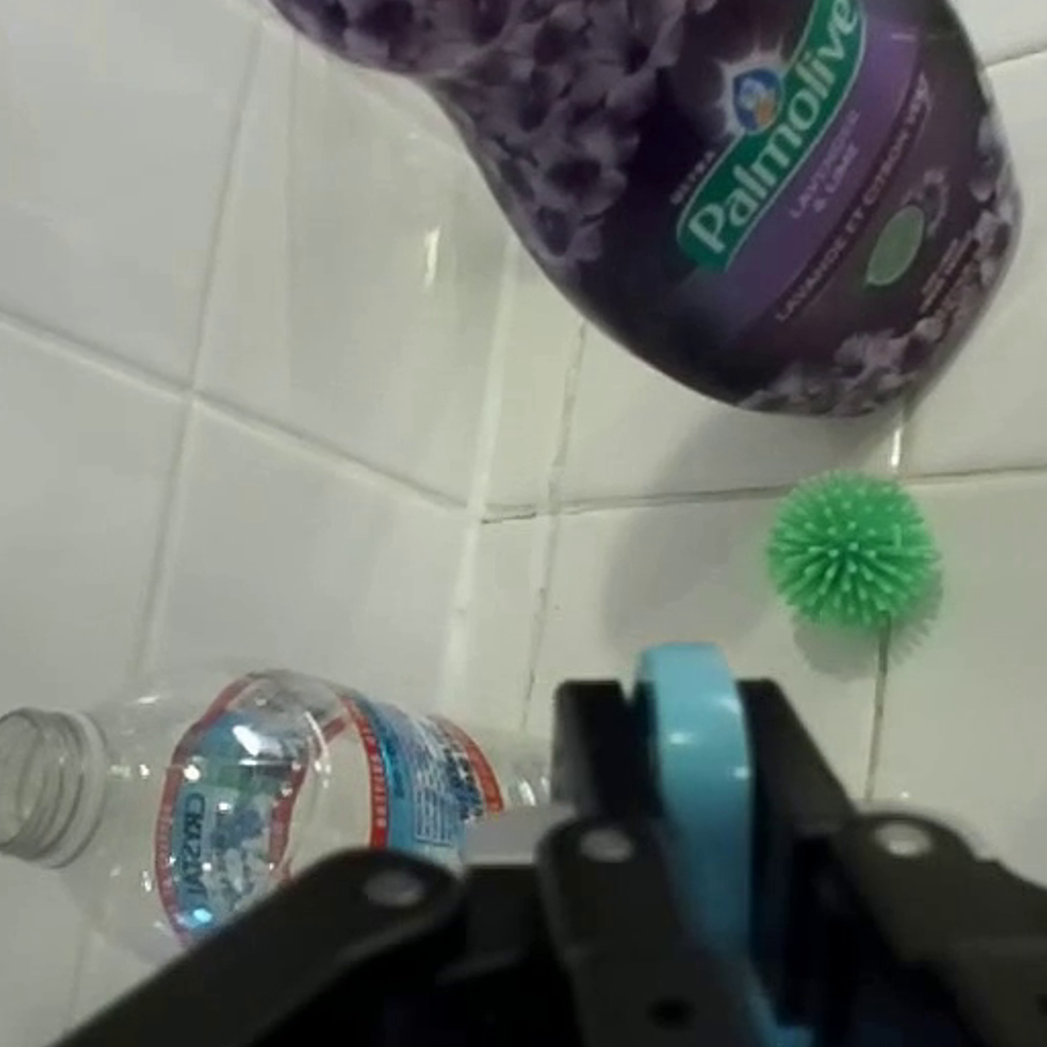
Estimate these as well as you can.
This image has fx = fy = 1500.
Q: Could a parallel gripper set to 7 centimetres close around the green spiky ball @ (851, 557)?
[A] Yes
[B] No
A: A
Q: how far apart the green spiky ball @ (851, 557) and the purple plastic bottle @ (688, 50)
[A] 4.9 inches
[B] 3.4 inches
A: A
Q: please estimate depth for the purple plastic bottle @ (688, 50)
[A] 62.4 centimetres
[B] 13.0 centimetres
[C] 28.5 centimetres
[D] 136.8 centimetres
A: C
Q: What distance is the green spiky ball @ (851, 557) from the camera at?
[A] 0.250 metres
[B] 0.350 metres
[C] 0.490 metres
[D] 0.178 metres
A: B
